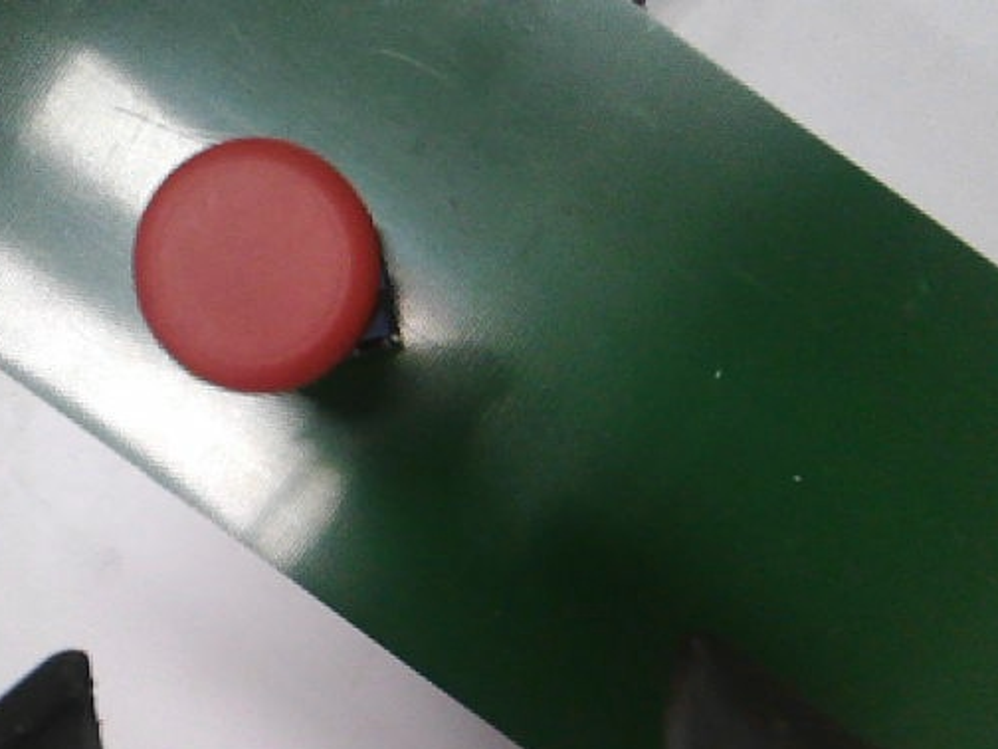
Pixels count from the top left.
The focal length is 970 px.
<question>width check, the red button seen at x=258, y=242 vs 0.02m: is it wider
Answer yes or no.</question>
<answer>yes</answer>
